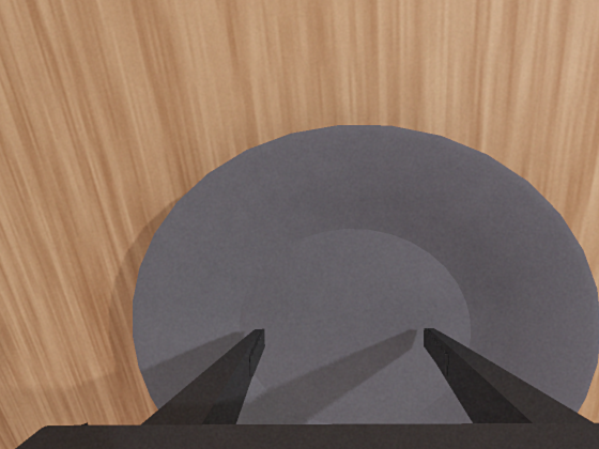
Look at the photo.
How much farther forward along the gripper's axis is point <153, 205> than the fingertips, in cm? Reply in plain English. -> The gripper's remaining advance to be level with point <153, 205> is 0.8 cm.
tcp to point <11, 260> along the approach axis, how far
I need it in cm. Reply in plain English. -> The approach-axis offset between the TCP and point <11, 260> is 2.0 cm.
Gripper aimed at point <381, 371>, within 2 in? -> Yes.
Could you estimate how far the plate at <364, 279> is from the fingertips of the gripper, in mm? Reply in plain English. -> Measured at the fingertips, my distance to the plate at <364, 279> is 28 mm.
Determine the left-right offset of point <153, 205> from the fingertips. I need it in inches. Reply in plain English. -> The lateral shift required before the jaws line up with point <153, 205> is 3.5 in to the left.
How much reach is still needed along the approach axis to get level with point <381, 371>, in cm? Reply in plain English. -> To be level with point <381, 371>, the gripper must still advance 1.2 cm.
